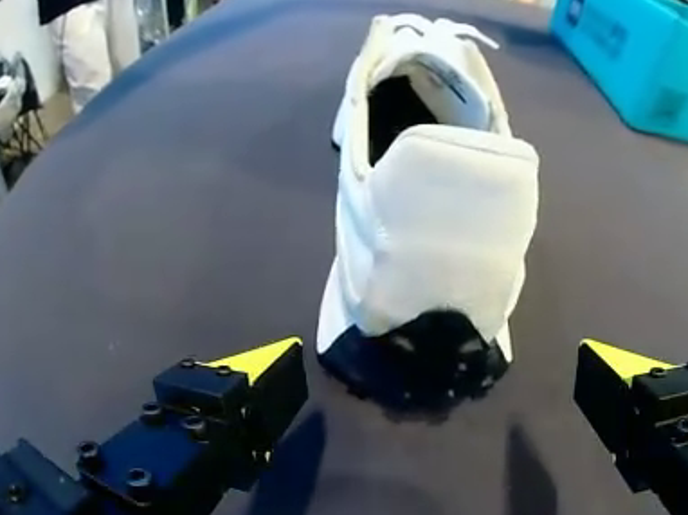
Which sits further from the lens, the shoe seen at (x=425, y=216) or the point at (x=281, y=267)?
the point at (x=281, y=267)
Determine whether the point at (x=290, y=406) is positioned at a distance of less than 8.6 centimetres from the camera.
no
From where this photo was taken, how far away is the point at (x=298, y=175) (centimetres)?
26.5 centimetres
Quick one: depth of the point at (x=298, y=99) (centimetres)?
33.5 centimetres
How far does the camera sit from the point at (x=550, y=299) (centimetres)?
19.0 centimetres
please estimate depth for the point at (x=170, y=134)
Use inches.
12.2 inches
